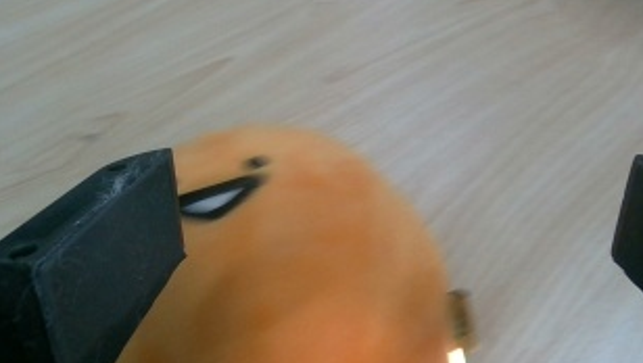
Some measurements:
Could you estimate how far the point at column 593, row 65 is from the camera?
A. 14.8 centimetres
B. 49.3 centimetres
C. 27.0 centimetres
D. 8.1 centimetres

C

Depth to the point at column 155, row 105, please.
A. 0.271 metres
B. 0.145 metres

A

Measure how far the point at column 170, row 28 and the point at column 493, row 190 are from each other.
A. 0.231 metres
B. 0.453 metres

A

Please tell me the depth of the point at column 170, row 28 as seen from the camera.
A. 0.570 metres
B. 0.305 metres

B

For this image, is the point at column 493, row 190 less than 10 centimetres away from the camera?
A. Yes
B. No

B

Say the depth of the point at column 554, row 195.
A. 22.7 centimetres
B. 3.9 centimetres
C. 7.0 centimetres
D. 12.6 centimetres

A

